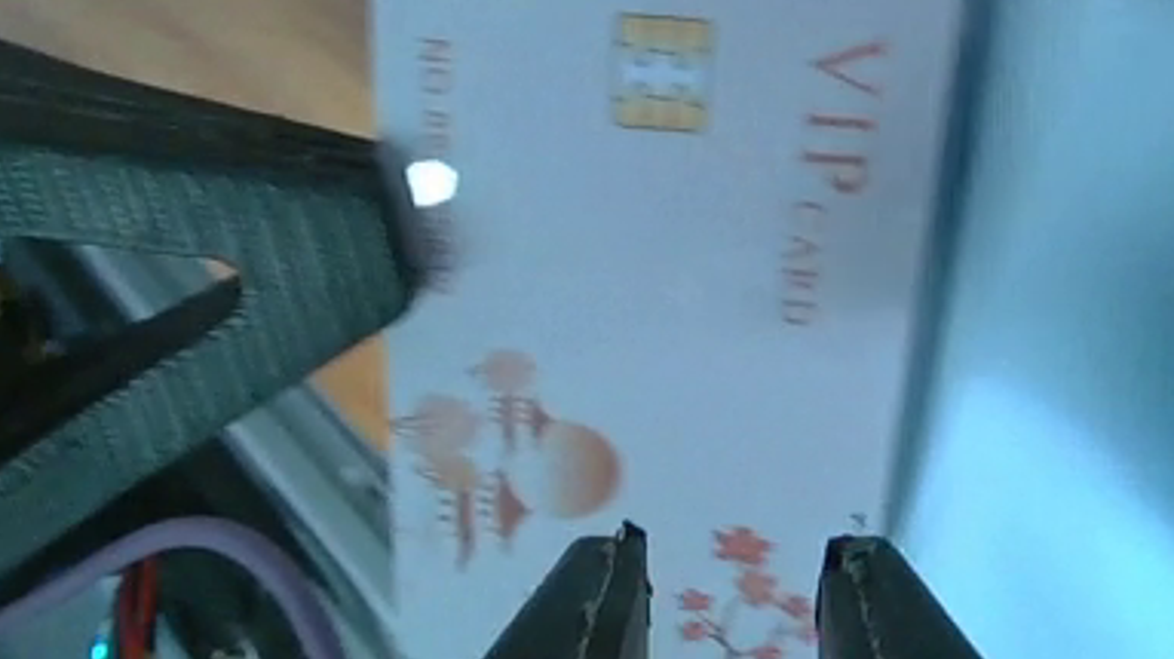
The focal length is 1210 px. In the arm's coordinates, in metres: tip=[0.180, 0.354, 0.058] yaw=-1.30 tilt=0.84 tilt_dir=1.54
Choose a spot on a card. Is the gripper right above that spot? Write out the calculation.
Card: pixel (654, 335)
Spot straight below the gripper: (1031, 440)
Gap right in the picture: about -0.030 m
Gap up in the picture: about 0.009 m
Picture right, in the arm's axes = (cos(yaw), sin(yaw)) = (cos(-1.30), sin(-1.30)) = (0.267, -0.964)
Picture up, in the arm's axes = (-sin(yaw), cos(yaw)) = (0.964, 0.267)
Move = gap right * picture right + gap up * picture up = -0.030 * (0.267, -0.964) + 0.009 * (0.964, 0.267) = (0.001, 0.031) m
Target = tip + move = (0.180, 0.354) + (0.001, 0.031) = (0.181, 0.385) m
Length of the move = sqrt(0.001^2 + 0.031^2) = 0.031 m
Lined up (within 0.02 m)? 0.031 >= 0.02, so no
